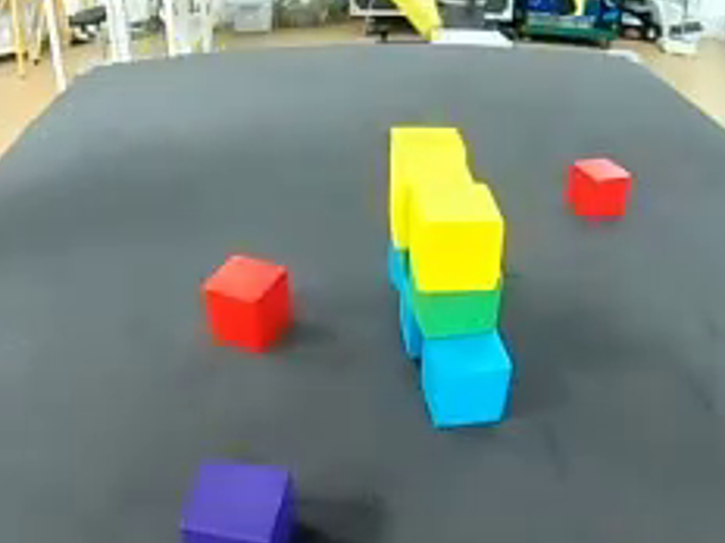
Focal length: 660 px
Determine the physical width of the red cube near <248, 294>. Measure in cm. 4 cm or so.
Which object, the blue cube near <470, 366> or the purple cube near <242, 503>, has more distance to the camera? Probably the blue cube.
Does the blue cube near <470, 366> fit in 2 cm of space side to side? no
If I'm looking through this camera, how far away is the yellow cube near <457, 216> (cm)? The camera is 23 cm from the yellow cube near <457, 216>.
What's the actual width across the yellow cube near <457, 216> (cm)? About 3 cm, judging by the image.
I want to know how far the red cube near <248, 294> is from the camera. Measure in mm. 290 mm or so.
